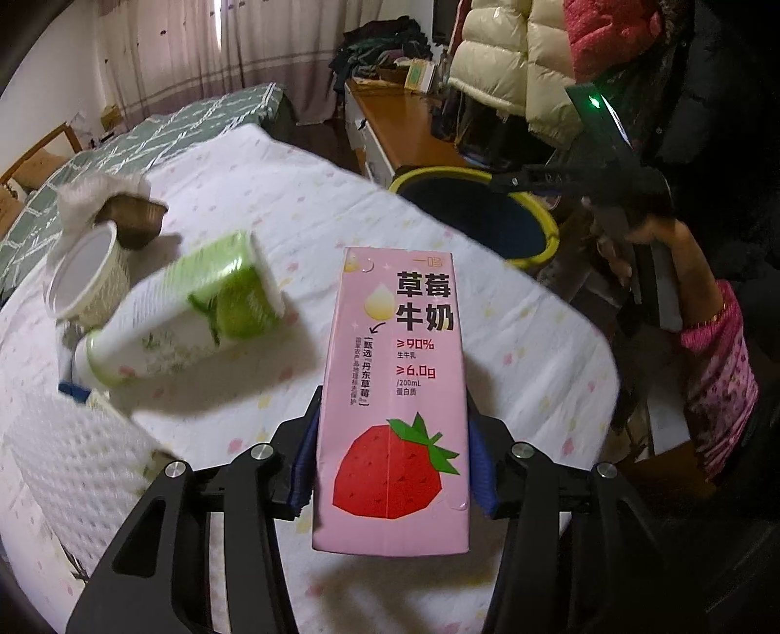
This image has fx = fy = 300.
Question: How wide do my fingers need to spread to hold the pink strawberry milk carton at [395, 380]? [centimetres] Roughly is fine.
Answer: It measures about 5 centimetres.

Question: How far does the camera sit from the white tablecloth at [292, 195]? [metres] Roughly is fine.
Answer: Close to 0.27 metres.

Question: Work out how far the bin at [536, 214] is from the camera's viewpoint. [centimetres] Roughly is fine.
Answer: Depth: 39 centimetres.

